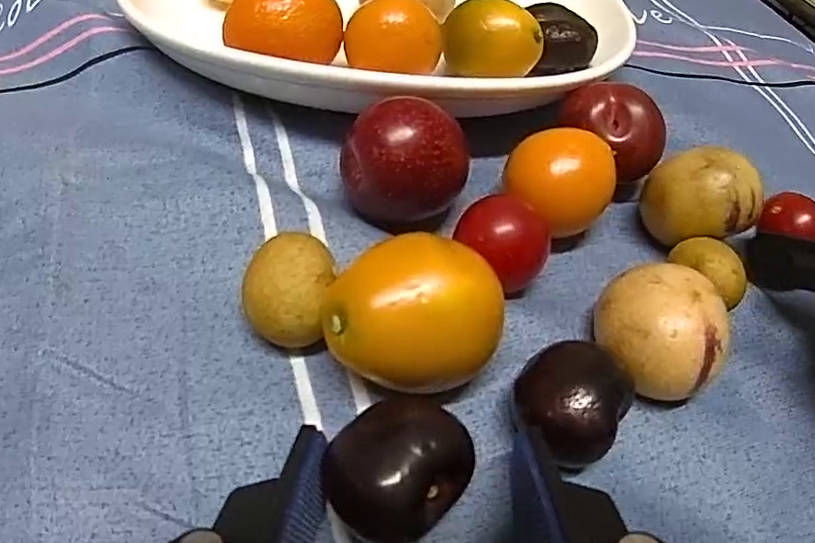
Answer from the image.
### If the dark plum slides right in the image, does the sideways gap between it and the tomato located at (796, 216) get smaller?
yes

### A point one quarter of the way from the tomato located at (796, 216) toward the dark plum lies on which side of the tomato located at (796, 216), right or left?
left

